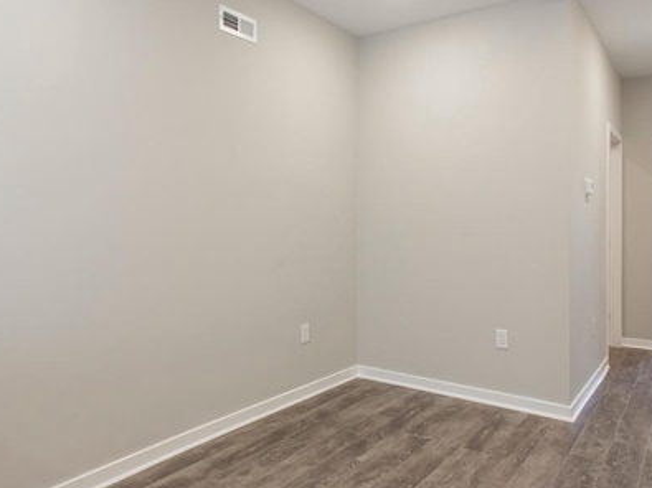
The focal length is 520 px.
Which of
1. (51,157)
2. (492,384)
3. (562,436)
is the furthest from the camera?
(492,384)

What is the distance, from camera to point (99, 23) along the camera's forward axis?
2495mm

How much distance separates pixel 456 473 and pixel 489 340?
1223mm

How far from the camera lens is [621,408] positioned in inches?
132

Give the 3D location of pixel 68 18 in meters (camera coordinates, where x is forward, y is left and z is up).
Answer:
(2.39, 1.11, 0.98)

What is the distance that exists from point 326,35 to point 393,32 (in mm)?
532

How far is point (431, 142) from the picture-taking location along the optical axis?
3777 mm

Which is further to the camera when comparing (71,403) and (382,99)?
(382,99)

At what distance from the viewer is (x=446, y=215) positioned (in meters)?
3.72

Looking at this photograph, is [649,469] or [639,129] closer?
[649,469]

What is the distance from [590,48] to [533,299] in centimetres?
189

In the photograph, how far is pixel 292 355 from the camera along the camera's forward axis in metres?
3.61

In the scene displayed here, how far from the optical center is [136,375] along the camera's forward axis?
2.67 metres

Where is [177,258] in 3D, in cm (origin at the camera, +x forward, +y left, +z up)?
(285, 77, -7)

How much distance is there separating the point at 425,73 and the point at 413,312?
1781 mm

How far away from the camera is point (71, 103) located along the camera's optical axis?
240 centimetres

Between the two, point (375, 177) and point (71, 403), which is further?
point (375, 177)

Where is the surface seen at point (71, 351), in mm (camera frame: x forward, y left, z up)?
(2418, 1109, -478)

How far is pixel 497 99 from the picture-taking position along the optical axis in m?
3.44

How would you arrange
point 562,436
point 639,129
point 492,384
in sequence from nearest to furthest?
point 562,436
point 492,384
point 639,129

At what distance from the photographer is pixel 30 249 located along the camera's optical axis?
7.47ft

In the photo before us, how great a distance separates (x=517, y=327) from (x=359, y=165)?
1.74 metres

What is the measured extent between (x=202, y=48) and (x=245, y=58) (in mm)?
329
